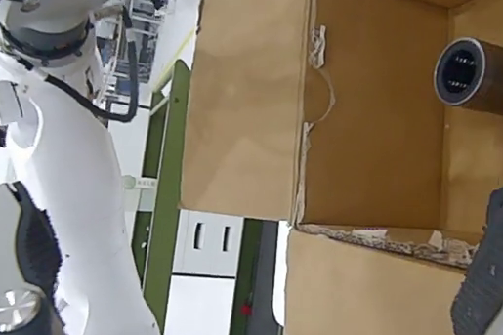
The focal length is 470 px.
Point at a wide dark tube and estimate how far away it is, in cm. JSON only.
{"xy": [476, 74], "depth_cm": 34.2}
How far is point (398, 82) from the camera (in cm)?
44.5
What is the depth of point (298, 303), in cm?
36.9
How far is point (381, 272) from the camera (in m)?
0.273
